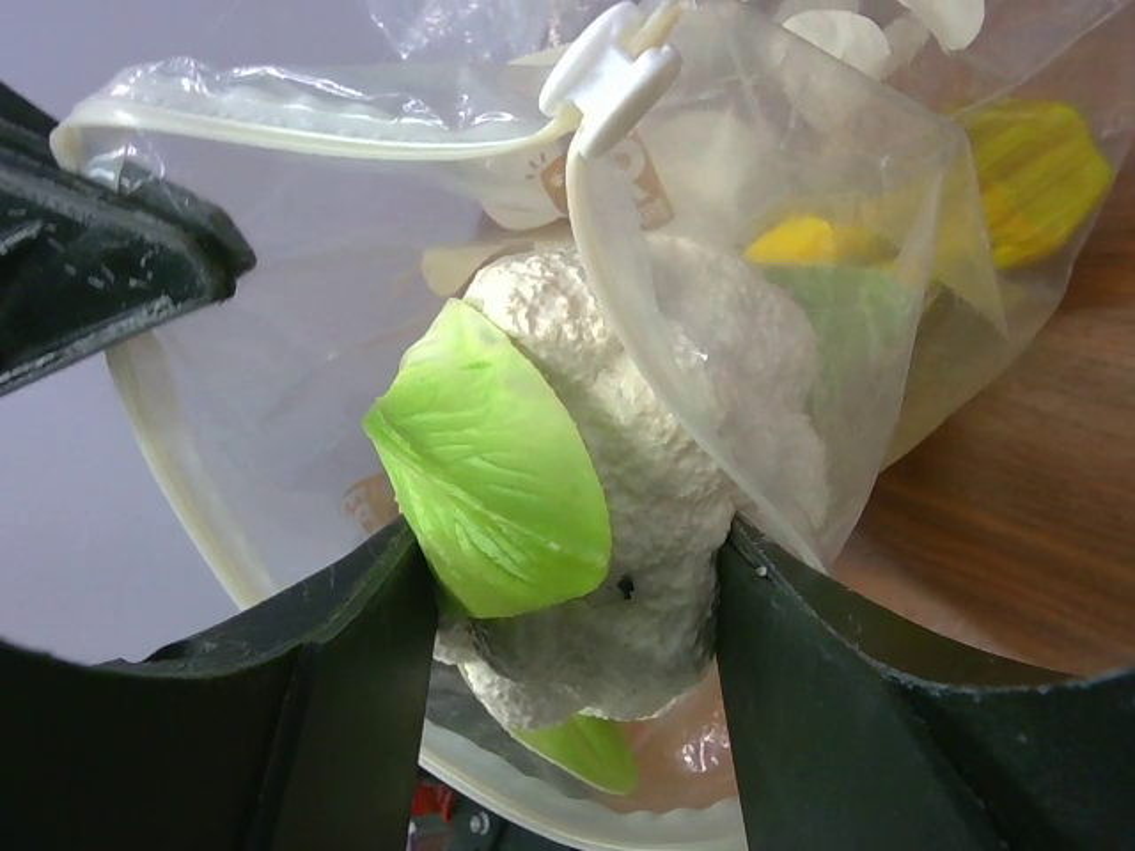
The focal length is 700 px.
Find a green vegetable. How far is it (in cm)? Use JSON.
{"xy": [479, 444], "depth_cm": 11.3}
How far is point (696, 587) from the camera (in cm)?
12.7
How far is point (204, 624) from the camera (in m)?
0.701
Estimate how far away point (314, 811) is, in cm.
7.5
